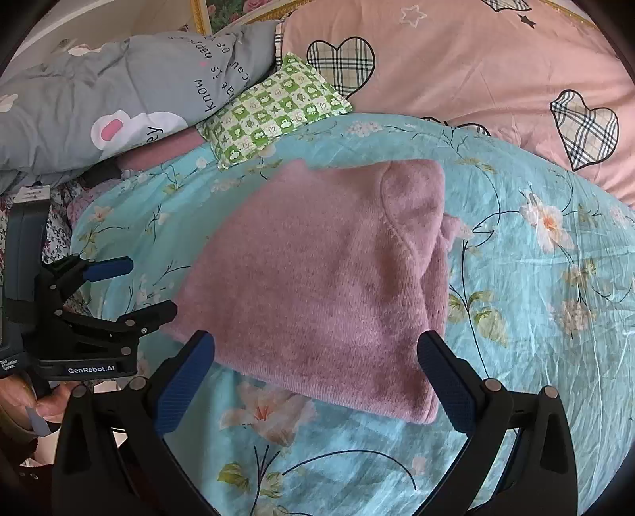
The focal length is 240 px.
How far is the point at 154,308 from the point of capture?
0.507ft

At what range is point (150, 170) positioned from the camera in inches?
18.40

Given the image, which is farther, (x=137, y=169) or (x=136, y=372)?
(x=137, y=169)

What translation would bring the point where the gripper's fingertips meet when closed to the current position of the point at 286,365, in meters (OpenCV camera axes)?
(-0.019, 0.030, 0.016)

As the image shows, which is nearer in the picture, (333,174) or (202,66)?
(333,174)

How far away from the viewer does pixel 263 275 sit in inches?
7.28

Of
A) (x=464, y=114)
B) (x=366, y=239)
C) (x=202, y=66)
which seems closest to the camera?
(x=366, y=239)

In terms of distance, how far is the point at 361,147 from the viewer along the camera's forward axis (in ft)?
1.38

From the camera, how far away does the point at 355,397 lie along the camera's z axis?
0.13m

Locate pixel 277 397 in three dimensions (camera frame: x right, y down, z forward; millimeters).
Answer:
(-28, 102, 162)

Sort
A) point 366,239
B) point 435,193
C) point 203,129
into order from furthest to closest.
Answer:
point 203,129 → point 435,193 → point 366,239

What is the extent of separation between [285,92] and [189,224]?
0.42m

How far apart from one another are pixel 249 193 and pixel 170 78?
0.37 meters

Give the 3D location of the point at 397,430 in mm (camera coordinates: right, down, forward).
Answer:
(58, 118, 135)

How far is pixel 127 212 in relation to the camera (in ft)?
1.29

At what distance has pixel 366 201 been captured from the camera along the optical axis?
0.23m

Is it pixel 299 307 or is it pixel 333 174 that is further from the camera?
pixel 333 174

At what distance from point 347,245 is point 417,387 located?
0.11m

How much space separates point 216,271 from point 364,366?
0.472ft

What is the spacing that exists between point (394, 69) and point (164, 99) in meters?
0.51

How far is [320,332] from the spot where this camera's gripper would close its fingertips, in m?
0.03

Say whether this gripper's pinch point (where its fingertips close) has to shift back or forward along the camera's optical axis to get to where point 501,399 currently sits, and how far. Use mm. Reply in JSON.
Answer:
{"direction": "back", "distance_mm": 77}

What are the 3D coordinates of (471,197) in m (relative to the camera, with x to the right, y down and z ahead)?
(0.222, -0.091, 0.286)

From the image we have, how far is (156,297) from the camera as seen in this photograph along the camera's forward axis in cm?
24.8

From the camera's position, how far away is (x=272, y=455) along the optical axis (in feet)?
0.43

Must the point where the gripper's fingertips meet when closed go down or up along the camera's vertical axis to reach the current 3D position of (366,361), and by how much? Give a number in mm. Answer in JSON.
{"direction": "down", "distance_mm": 27}

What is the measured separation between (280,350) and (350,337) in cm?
4.7
